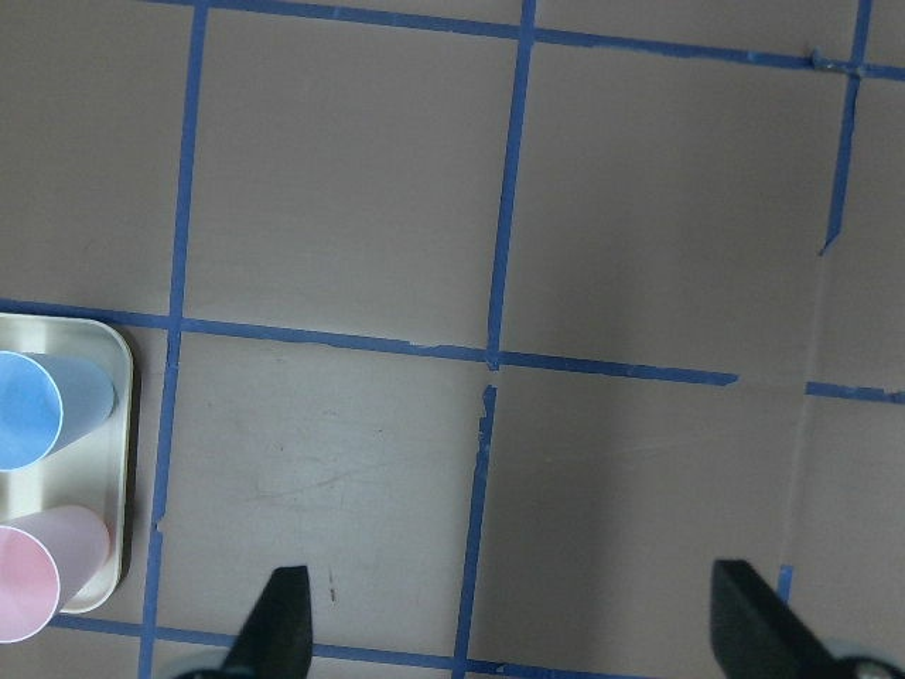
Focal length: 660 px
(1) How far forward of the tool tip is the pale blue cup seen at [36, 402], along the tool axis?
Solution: 31.1 cm
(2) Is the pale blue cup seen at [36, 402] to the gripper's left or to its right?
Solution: Left
